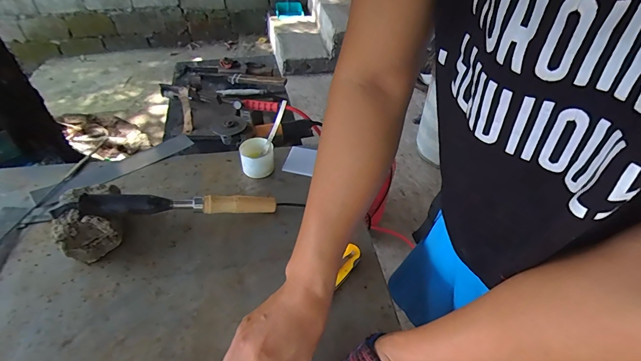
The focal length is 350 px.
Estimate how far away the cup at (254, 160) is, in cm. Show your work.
Edges: (256, 137), (256, 178)
Physical size across the line of sight ≈ 8.2 cm
Apparent size = 178 − 137 = 41 px
Distance = focal length × physical size ÷ apparent size = 350 × 8.2 ÷ 41 = 70.0 cm
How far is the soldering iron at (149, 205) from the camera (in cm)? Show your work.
Edges: (53, 209), (277, 203)
Physical size across the line of sight ≈ 36.0 cm
Apparent size = √((277 − 53)² + (209 − 203)²) = 224 px
Distance = focal length × physical size ÷ apparent size = 350 × 36.0 ÷ 224 = 56.2 cm
